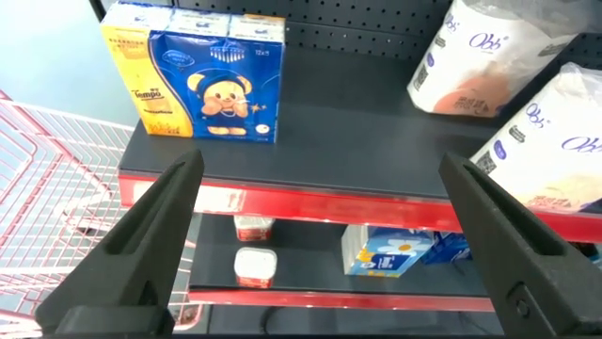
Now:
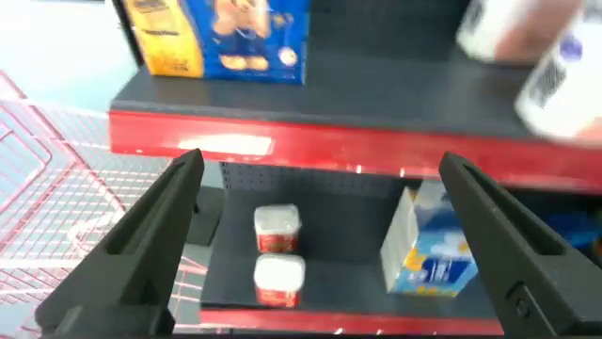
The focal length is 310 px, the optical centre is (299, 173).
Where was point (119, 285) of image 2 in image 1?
on the gripper
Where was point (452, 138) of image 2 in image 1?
[385, 198]
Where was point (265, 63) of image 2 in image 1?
[244, 131]
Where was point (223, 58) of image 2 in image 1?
[209, 128]
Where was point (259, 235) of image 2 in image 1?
[238, 229]
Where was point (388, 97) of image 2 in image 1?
[341, 158]
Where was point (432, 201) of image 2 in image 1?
hidden
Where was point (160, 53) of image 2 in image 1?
[156, 123]
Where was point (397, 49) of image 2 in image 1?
[355, 99]
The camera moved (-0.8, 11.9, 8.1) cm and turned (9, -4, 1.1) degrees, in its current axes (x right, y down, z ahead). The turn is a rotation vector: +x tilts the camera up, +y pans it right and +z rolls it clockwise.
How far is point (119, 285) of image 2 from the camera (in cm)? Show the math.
Same point in image 1: it moves with the camera, so can't triangulate
Estimated depth ≈ 6.9 cm
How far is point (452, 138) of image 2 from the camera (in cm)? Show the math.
Same point in image 1: (385, 198)
Lens distortion: small
Corrected for the turn = (385, 198) rotated by (-9, 4, -1.1) degrees = (412, 247)
Parallax in y = 247 - 138 = 109 px
Pixels from centre = 247 - 173 = 74 px
Depth = (focal length * move down - pixels from centre * move ahead) / parallax = (310 * 11.9 - 74 * 8.1) / 109 = (3689 - 599.4) / 109 = 3089.6 / 109 = 28.3 cm
